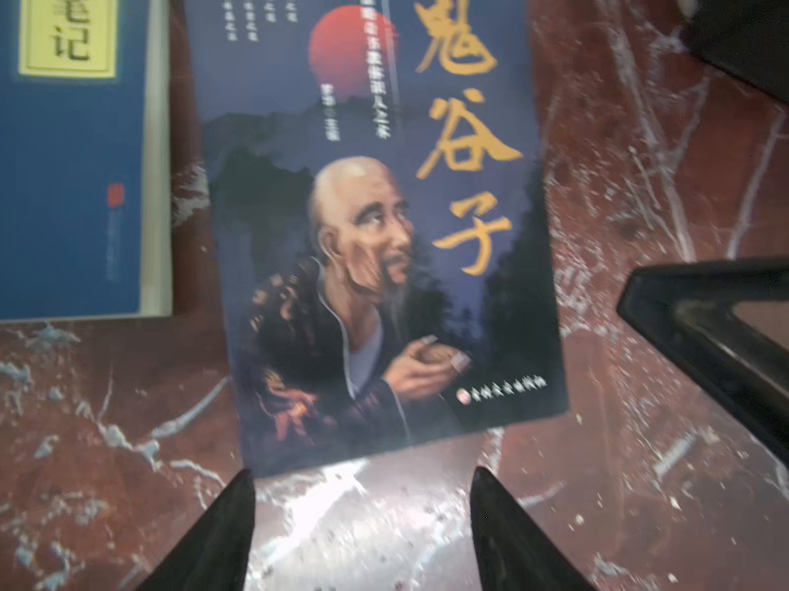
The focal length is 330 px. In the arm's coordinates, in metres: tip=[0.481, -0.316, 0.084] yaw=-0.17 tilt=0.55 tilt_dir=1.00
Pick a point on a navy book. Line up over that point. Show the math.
Navy book: at (29, 87)
Going straight down, the gripper lands at: (337, 426)
Offset right in the picture ≈ -0.106 m
Offset up in the picture ≈ 0.118 m
Picture right, in the arm's axes = (cos(yaw), sin(yaw)) = (cos(-0.17), sin(-0.17)) = (0.986, -0.169)
Picture up, in the arm's axes = (-sin(yaw), cos(yaw)) = (0.169, 0.986)
Move = offset right * picture right + offset up * picture up = -0.106 * (0.986, -0.169) + 0.118 * (0.169, 0.986) = (-0.085, 0.134) m
Target = tip + move = (0.481, -0.316) + (-0.085, 0.134) = (0.396, -0.182) m
Length of the move = sqrt((-0.085)^2 + 0.134^2) = 0.159 m
Lined up before the move (within 0.02 m)? 0.159 >= 0.02, so no
